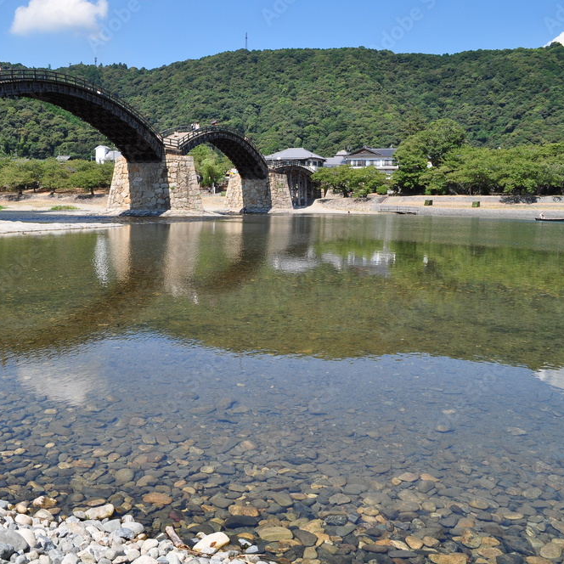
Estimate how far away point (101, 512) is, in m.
4.191
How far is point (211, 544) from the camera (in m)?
3.893
